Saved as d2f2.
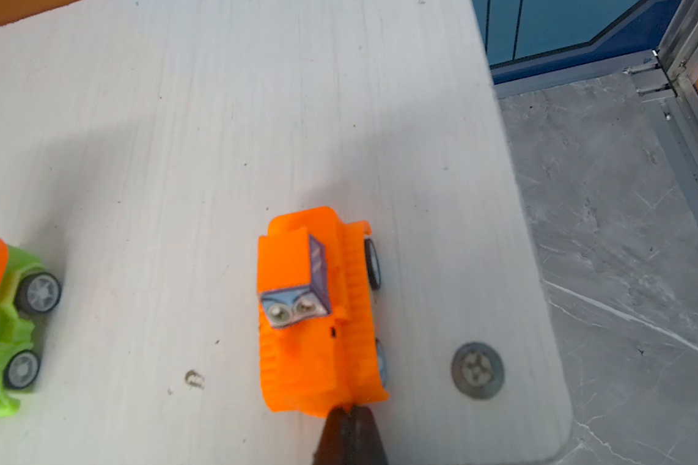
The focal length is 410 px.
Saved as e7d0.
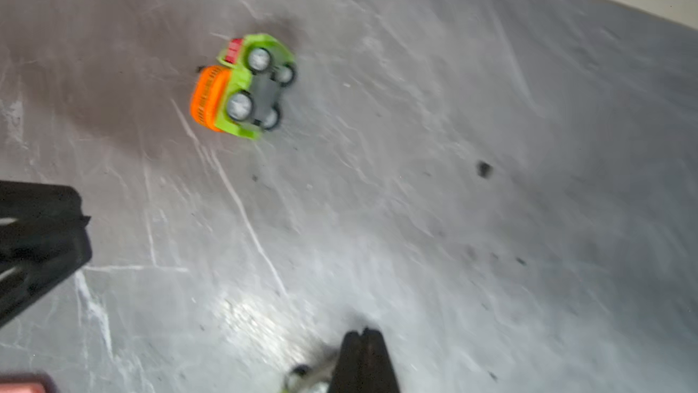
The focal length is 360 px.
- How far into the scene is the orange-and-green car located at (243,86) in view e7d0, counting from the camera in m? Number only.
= 0.167
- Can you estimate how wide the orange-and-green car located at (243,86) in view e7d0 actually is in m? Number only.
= 0.041
